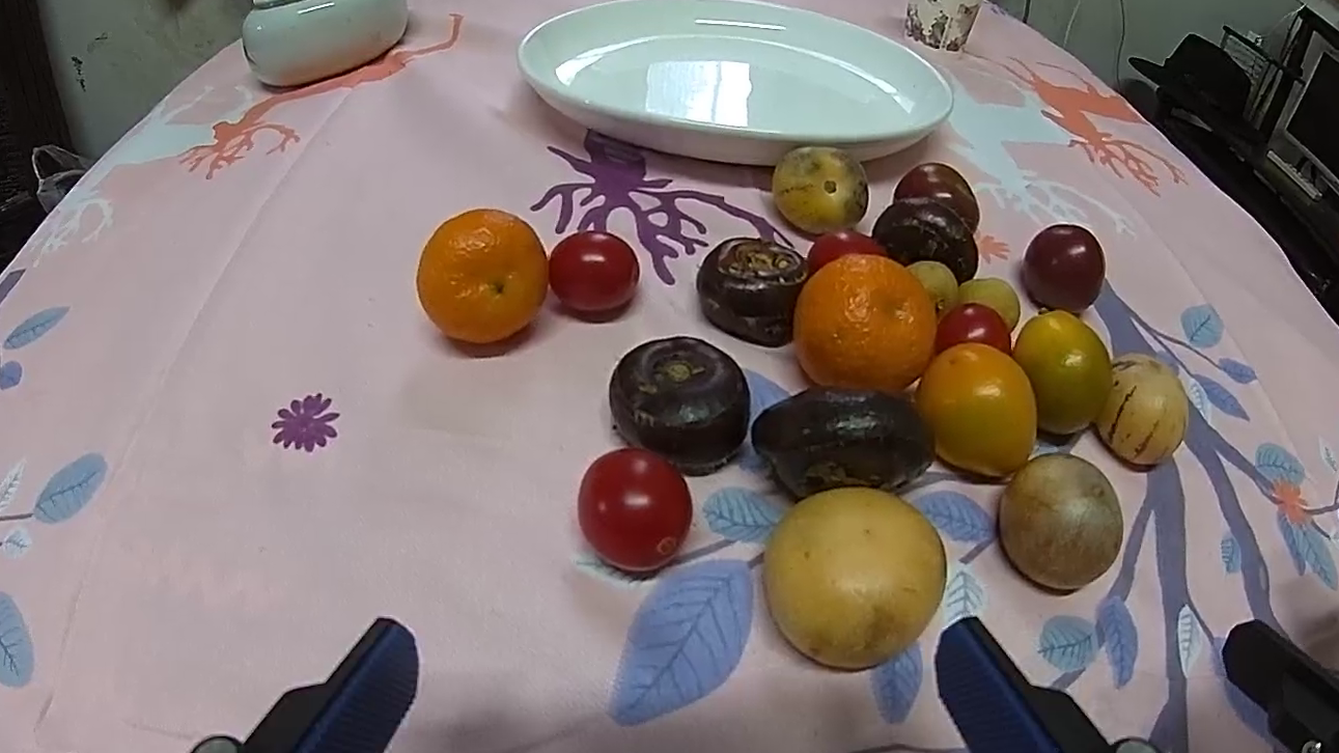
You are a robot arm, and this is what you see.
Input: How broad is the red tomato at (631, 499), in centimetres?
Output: Approx. 2.9 cm
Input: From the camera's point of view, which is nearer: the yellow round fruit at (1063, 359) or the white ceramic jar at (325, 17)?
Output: The yellow round fruit
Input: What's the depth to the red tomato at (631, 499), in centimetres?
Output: Approx. 15.4 cm
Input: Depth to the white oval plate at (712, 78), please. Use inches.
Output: Approx. 13.9 in
